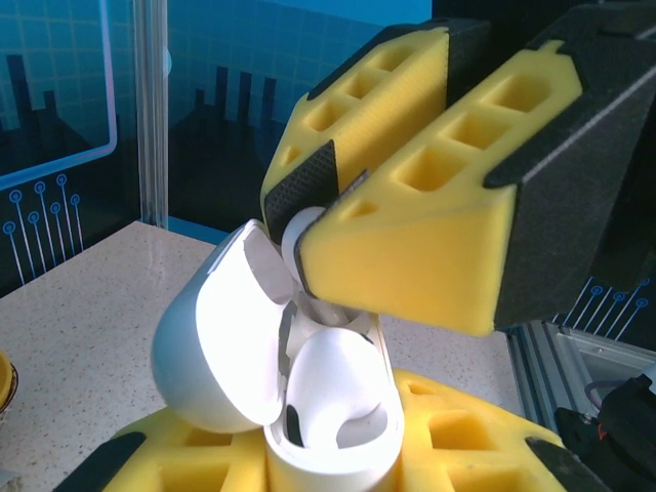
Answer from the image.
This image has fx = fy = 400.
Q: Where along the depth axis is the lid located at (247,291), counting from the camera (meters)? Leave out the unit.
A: 0.070
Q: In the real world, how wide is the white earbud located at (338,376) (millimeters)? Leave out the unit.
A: 14
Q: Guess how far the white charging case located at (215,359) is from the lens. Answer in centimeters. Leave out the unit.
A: 5.0
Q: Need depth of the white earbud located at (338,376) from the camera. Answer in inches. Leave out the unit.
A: 2.3
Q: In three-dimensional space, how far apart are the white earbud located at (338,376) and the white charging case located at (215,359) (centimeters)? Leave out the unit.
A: 1.9
